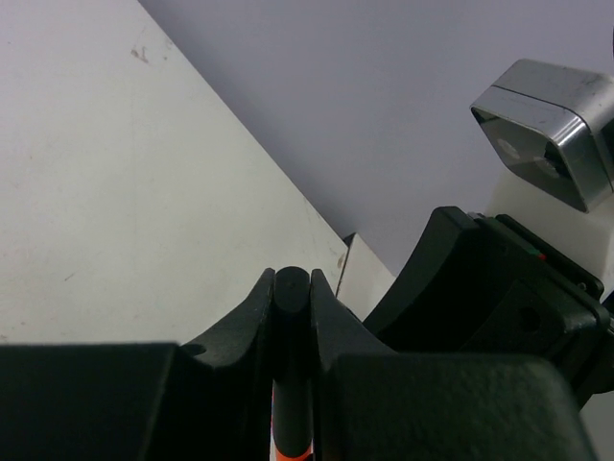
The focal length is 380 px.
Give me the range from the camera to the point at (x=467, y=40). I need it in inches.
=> 21
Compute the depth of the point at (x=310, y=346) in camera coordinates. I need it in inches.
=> 5
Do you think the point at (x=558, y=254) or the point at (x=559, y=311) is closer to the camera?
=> point at (x=559, y=311)
